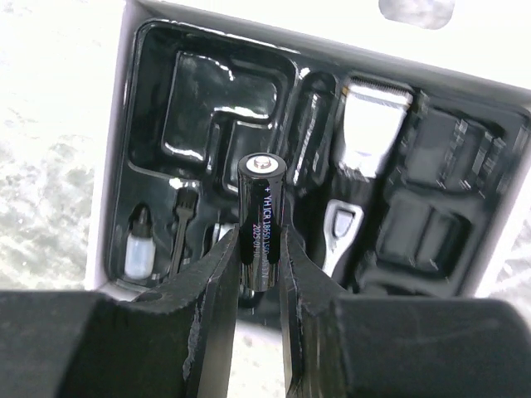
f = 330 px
the black cylindrical battery near (260, 170) width estimate	1.7 cm
object width the small oil bottle near (141, 245)	2.1 cm
nearer the camera, the black cylindrical battery near (260, 170) or the small oil bottle near (141, 245)	the black cylindrical battery
